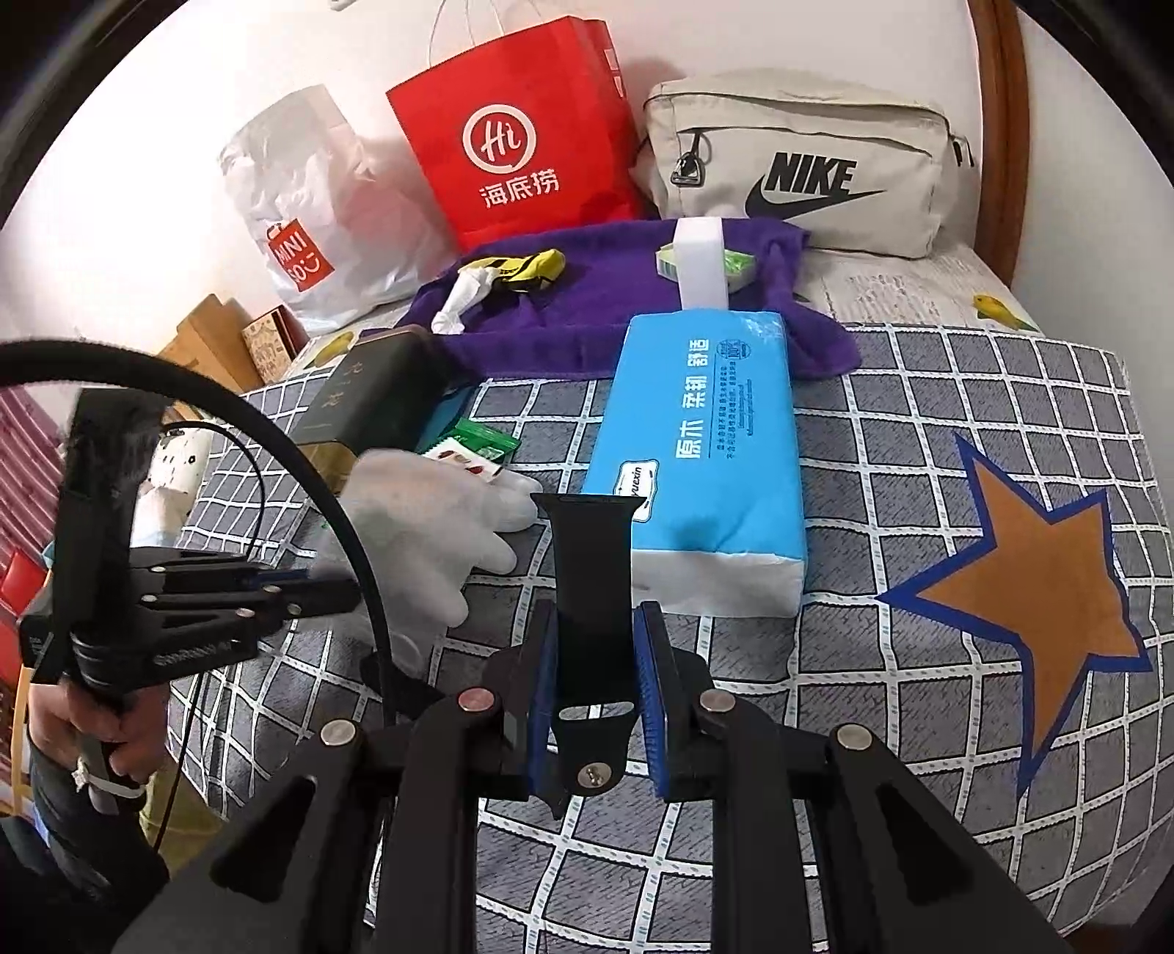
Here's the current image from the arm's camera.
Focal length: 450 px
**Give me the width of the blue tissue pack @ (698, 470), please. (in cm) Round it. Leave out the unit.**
8

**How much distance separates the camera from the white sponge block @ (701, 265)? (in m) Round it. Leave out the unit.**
0.24

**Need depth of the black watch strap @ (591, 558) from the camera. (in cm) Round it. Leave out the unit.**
12

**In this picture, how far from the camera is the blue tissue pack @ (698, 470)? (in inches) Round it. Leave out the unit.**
6

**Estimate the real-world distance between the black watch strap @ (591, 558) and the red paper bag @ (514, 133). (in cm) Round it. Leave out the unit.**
46

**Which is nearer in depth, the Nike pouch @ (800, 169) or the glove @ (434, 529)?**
glove

